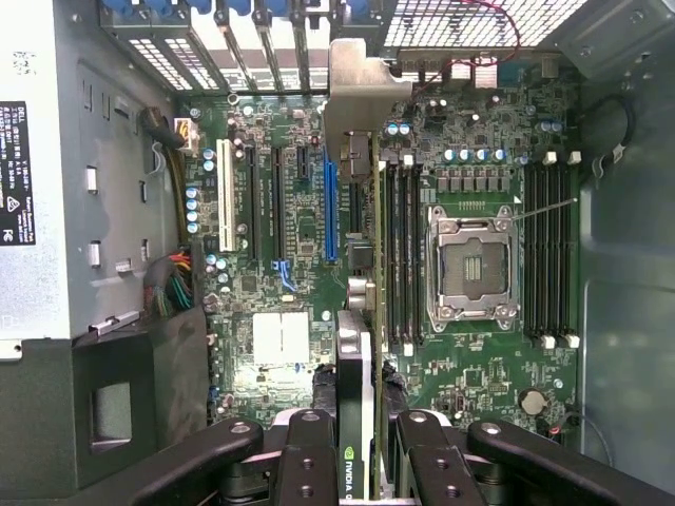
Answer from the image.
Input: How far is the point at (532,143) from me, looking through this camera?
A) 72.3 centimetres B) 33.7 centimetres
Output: B
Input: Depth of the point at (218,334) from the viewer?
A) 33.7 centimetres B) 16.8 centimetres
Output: A
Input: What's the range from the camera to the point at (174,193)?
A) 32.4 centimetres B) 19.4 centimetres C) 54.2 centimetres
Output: A
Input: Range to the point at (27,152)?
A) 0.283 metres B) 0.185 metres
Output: B
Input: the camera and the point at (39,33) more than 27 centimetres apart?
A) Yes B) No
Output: B
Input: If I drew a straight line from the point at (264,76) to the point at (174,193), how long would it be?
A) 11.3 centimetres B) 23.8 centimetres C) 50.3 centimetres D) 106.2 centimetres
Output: A
